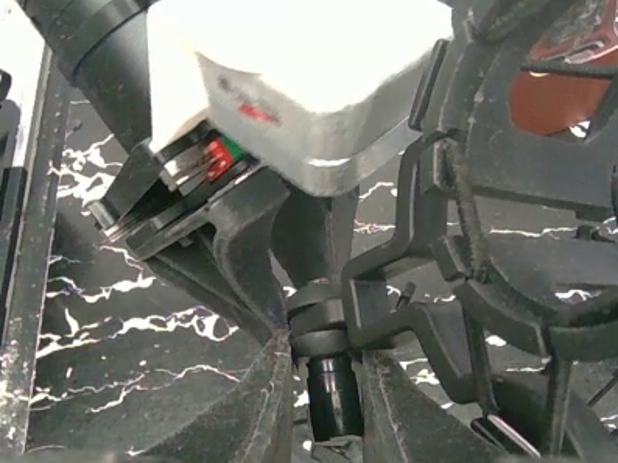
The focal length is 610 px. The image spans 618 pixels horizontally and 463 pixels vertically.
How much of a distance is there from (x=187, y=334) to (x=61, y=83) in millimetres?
290

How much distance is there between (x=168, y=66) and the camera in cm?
13.8

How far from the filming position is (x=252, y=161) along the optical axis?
165 millimetres

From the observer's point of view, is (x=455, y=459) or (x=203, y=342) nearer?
(x=455, y=459)

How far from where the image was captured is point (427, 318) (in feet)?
0.375

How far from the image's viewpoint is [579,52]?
0.446 metres

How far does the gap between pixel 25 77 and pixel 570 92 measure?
485 millimetres

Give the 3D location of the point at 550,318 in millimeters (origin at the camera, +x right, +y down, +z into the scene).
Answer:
(35, 13, 87)

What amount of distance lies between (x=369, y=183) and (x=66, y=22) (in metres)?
0.328

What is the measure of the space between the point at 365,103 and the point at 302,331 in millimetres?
54

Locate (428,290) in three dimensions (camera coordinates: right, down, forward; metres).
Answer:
(0.087, 0.043, 0.440)

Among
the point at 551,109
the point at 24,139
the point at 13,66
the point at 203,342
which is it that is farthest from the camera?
the point at 13,66

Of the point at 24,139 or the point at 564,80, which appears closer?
the point at 564,80

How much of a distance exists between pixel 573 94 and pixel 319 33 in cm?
41.2

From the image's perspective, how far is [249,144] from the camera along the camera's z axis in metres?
0.139

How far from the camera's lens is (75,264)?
0.485 m

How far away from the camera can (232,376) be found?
426mm

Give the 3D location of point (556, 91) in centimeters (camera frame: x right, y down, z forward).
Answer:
(18.8, -10.6, 46.1)

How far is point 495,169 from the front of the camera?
108 mm

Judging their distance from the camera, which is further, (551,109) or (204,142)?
(551,109)

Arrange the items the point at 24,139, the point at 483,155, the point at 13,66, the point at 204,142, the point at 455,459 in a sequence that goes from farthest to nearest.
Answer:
the point at 13,66 → the point at 24,139 → the point at 204,142 → the point at 483,155 → the point at 455,459

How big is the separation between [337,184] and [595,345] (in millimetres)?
65

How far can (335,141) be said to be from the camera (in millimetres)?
118
